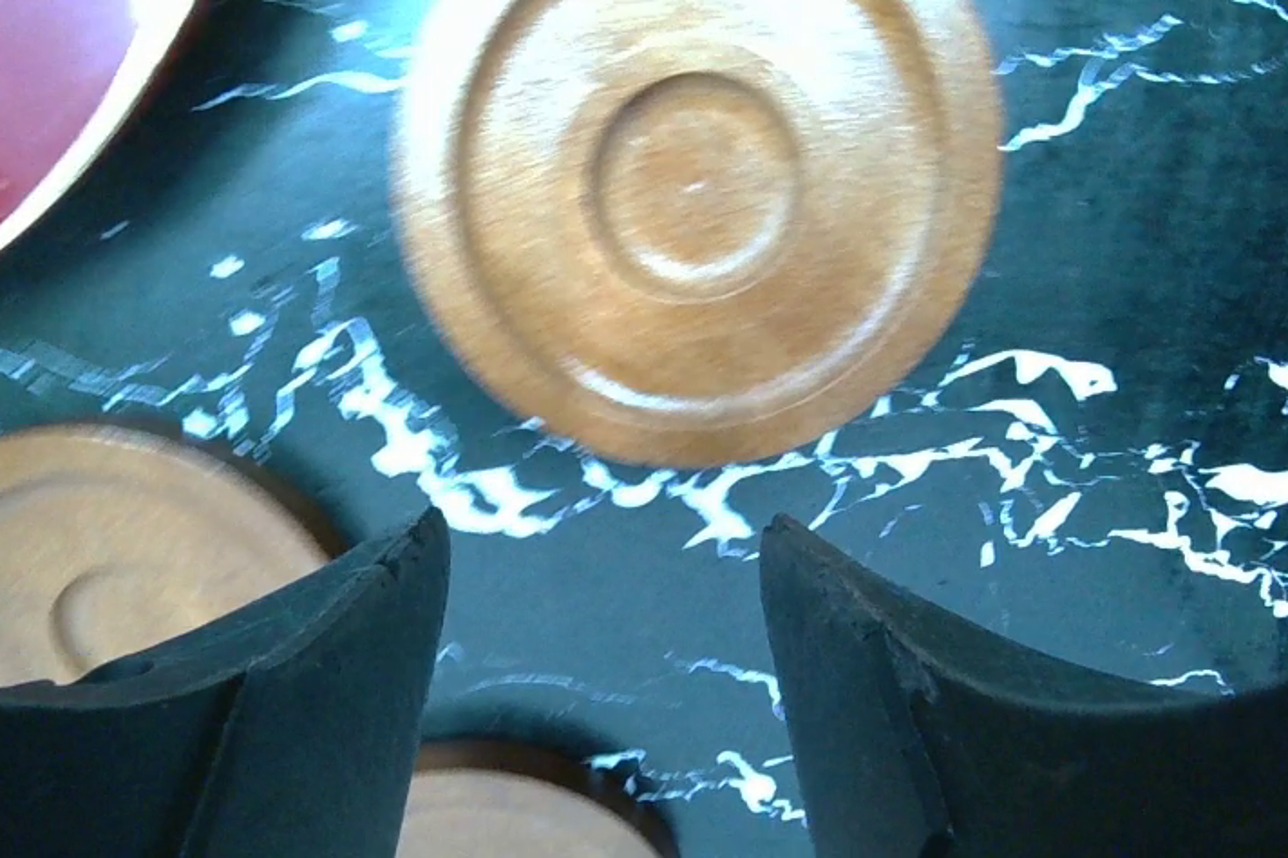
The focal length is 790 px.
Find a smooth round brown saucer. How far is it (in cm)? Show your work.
Pixel: (699, 160)
Edge pixels: (402, 228), (990, 228)
Apparent size = 990 - 402 = 588 px
True size ≈ 10.8 cm
Distance from the camera = focal length × true size / apparent size = 790 × 10.8 / 588 = 14.5 cm
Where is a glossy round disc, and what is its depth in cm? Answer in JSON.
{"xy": [6, 78], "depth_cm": 14.4}
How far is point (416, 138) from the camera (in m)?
0.14
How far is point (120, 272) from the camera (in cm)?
16.0
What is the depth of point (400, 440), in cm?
17.3
